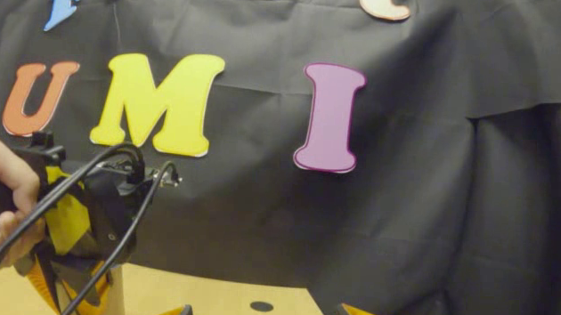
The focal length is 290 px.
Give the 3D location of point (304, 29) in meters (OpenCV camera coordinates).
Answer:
(0.074, -0.422, 0.754)

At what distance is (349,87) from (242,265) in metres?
0.578

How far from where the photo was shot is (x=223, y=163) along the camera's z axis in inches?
26.66

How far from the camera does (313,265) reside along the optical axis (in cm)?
67.2

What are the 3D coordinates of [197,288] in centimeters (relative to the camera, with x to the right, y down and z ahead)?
(-19.6, 34.9, 58.8)

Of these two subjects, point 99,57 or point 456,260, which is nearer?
point 456,260

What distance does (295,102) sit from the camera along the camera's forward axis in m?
0.689

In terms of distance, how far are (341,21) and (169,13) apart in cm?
54.0

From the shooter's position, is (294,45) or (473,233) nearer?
(473,233)

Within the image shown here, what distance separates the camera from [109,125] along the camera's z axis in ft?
2.260

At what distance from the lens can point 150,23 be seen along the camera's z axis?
757mm

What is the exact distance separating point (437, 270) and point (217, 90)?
0.774 meters

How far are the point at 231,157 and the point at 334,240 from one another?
13.47 inches

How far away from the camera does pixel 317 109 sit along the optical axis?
68.0cm

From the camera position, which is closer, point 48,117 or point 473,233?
point 473,233

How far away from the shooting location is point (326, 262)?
0.669 meters

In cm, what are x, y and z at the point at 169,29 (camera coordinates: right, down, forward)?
(-33.3, -45.8, 75.9)

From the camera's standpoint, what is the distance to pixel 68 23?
0.759 m

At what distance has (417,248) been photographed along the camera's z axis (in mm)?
623

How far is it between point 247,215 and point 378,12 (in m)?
0.776

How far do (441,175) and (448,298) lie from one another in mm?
361
